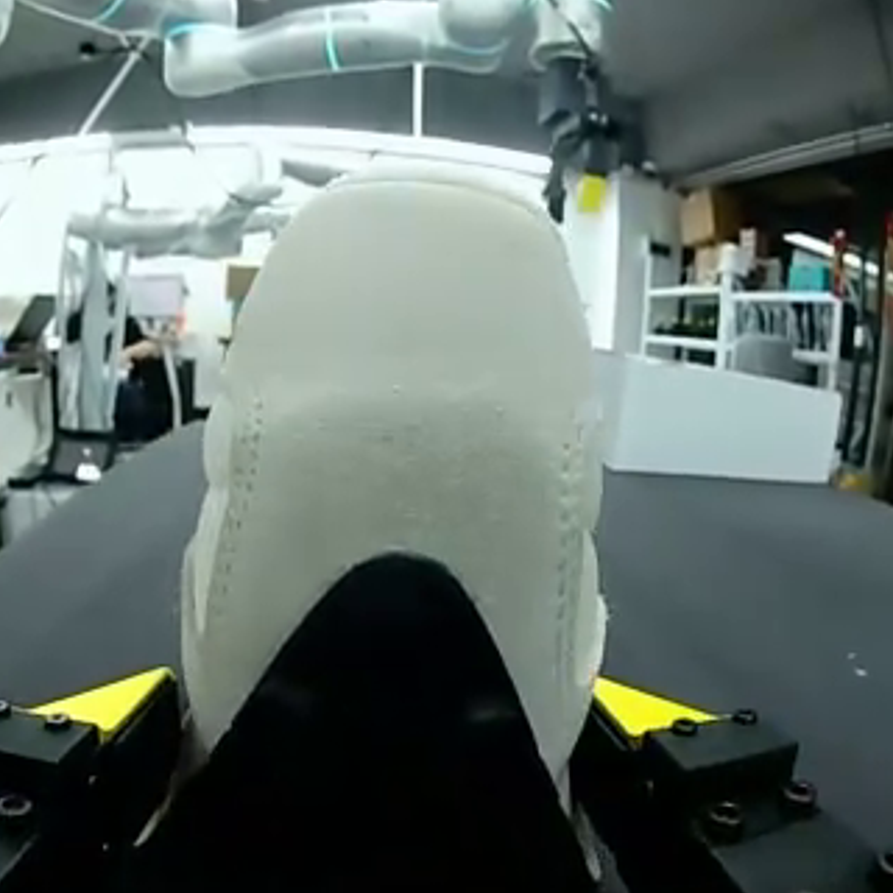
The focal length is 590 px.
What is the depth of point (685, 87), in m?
3.61
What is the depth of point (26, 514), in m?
1.73
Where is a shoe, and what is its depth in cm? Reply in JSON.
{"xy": [422, 428], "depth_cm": 7.4}
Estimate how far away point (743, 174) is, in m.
3.63
